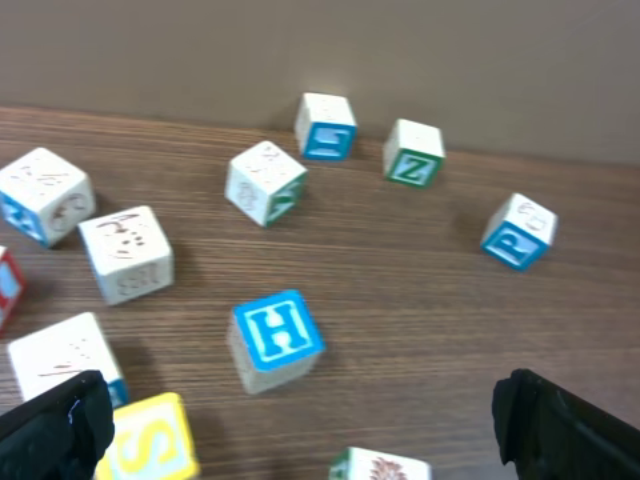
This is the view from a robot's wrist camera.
### The white cube at x=63, y=354 is it farther from camera than the point at x=235, y=211?
no

### From this vantage point, how far off is the pale yellow cube?
14 cm

### The point at x=472, y=175 and the point at x=588, y=384: which one is nearer to the camera?
the point at x=588, y=384

### The point at x=423, y=455 and the point at x=112, y=364: which one is nearer to the camera?
the point at x=112, y=364

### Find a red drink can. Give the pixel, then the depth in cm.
I can't tell, because I don't see any red drink can.

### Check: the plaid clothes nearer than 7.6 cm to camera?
I can't see the plaid clothes here.

